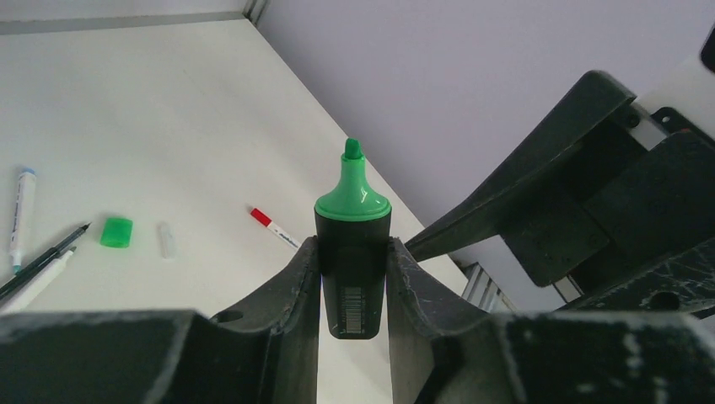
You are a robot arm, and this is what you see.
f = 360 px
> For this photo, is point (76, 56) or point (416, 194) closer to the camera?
Point (76, 56).
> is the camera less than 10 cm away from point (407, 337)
Yes.
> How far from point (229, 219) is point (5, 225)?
21.9 cm.
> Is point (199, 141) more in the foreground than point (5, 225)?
No.
